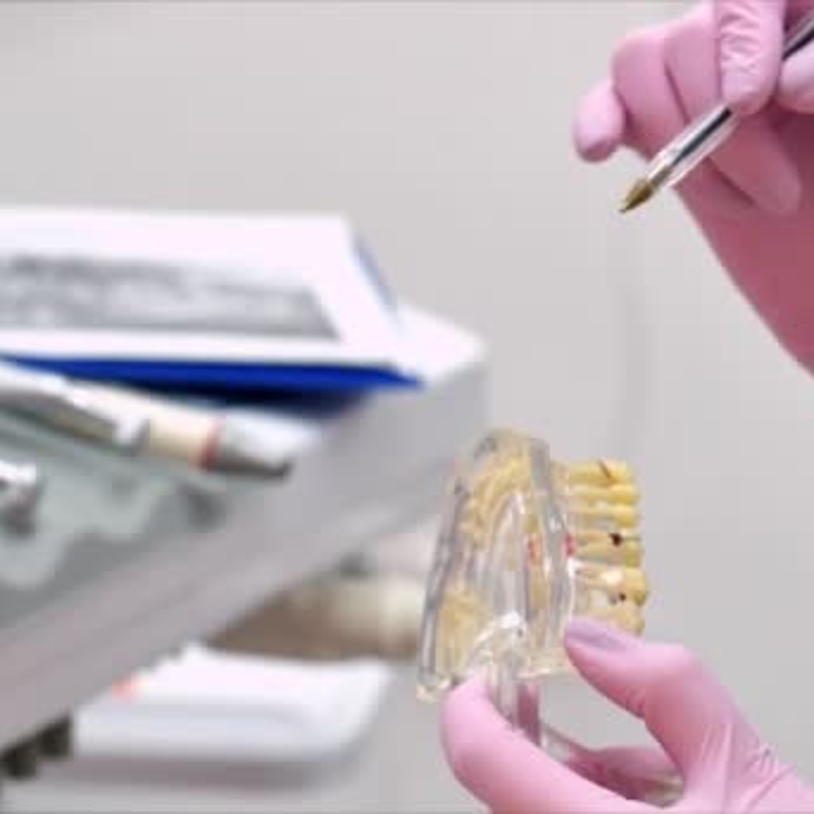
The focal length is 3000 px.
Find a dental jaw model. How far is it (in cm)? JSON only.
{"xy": [529, 574], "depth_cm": 69.1}
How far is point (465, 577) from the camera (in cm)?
71.2
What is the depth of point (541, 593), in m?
0.687
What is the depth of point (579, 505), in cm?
70.2
